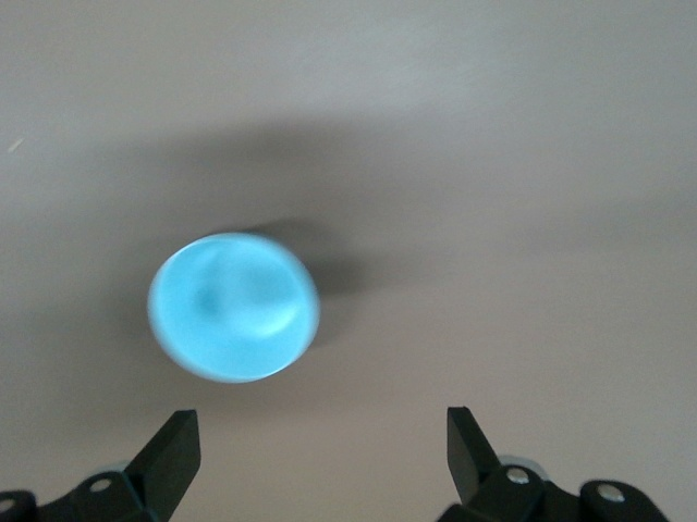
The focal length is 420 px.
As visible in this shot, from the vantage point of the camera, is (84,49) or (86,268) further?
(86,268)

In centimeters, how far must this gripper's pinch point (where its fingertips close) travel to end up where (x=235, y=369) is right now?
19.9

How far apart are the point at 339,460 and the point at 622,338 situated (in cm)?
29.2

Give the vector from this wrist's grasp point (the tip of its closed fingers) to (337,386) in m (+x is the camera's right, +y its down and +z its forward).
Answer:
(-0.002, 0.055, 0.227)

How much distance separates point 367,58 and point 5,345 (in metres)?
0.391

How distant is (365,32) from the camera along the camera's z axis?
0.296 meters

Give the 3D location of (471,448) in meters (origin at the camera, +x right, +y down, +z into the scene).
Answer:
(0.034, 0.053, 0.119)

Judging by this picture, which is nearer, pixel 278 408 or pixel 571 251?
pixel 571 251

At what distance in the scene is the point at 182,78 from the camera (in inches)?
11.91

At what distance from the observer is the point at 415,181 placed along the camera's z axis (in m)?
0.331

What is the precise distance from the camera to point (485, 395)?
1.308 ft

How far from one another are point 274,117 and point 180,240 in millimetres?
126

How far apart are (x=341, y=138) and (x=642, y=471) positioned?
45.5cm

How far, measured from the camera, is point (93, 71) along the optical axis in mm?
299

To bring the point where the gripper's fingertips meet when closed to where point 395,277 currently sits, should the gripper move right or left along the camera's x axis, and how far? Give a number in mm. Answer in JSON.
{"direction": "right", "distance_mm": 48}

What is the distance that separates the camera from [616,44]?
30.3 cm

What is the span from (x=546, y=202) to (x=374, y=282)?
0.154 meters

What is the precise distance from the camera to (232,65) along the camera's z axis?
30.1 cm

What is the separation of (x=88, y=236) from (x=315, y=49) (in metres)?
0.231

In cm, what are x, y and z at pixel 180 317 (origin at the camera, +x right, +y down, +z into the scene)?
(-13.8, 4.4, 33.8)

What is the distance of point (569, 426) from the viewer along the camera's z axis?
0.414m

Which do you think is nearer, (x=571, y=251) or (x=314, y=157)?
(x=314, y=157)

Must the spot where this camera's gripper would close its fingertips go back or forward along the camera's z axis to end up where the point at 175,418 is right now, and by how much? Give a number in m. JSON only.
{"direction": "back", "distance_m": 0.023}

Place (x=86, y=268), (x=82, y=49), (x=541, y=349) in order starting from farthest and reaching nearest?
(x=541, y=349), (x=86, y=268), (x=82, y=49)

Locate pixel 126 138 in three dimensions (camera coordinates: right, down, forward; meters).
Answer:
(-0.169, -0.093, 0.314)

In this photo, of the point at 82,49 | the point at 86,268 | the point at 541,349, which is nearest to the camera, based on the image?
the point at 82,49

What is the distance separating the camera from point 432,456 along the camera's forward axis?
1.382 feet
